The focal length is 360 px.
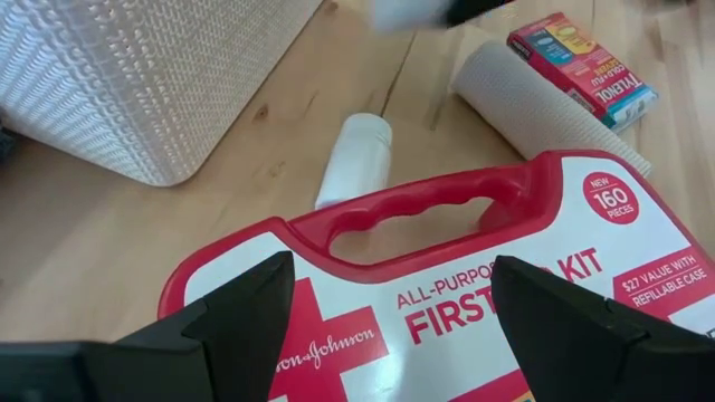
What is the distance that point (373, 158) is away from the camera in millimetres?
249

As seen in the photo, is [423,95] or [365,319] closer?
[365,319]

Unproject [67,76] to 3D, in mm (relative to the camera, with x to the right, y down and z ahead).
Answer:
(-121, -53, 147)

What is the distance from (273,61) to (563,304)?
0.286 m

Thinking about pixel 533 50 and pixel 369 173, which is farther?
pixel 533 50

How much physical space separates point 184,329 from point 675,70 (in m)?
0.538

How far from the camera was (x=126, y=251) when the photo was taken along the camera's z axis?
8.76 inches

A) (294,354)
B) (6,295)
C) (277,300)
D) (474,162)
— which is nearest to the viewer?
(277,300)

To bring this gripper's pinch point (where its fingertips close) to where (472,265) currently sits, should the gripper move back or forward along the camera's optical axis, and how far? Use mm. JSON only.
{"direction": "forward", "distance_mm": 46}

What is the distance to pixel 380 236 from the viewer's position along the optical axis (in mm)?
259

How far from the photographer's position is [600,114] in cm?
31.6

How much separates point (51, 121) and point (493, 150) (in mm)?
299

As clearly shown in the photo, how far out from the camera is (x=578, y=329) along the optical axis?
7.0 centimetres

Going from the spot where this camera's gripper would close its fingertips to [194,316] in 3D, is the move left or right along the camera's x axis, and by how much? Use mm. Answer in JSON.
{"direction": "left", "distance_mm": 41}

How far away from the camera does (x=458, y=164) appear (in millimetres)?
295

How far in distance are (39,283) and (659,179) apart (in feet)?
1.531

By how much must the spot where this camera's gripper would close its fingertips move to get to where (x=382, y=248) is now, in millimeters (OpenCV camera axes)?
(5, 11, 145)

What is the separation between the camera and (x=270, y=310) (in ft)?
0.281

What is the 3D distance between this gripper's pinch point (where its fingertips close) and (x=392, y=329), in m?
0.043

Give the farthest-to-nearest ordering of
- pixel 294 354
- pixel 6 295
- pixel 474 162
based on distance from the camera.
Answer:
pixel 474 162, pixel 6 295, pixel 294 354

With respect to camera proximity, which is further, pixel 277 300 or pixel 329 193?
pixel 329 193

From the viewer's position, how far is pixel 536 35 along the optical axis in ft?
1.140

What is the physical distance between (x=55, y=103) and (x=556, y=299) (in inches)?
8.68

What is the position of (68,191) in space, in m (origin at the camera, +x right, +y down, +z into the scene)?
(-0.188, -0.009, 0.230)

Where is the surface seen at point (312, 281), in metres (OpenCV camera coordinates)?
(-0.020, 0.031, 0.148)

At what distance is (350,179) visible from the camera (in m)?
0.239
